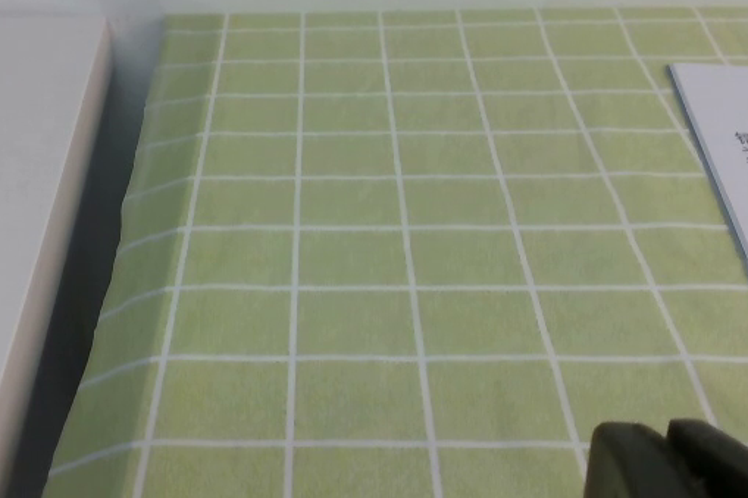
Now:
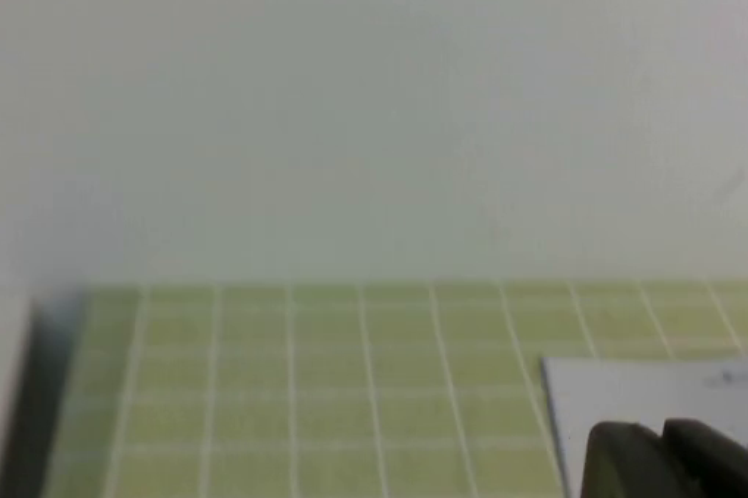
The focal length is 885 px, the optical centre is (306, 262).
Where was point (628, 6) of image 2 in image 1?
out of view
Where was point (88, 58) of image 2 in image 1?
out of view
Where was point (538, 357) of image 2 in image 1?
[663, 63]
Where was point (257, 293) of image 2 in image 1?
[346, 17]
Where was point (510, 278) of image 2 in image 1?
[626, 3]
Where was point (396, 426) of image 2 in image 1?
[506, 118]
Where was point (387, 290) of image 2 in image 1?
[488, 14]
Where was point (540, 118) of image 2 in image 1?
out of view
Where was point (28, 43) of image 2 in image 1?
out of view
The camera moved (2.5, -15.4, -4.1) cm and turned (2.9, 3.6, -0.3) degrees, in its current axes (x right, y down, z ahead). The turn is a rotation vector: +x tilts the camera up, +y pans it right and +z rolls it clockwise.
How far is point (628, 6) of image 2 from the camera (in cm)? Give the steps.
Same point in image 1: out of view, so can't triangulate
Depth: about 52.4 cm
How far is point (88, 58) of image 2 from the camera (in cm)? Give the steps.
Same point in image 1: out of view, so can't triangulate
Depth: about 52.5 cm
